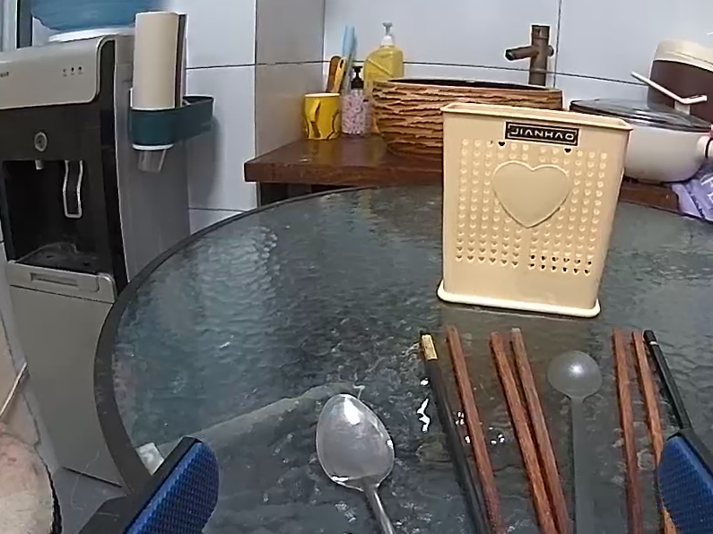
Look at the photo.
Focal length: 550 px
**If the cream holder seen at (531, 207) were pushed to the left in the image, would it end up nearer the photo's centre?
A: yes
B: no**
A: yes

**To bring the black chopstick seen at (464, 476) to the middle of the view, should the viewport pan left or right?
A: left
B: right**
B: right

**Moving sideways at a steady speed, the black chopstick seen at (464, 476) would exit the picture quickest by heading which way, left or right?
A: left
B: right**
B: right

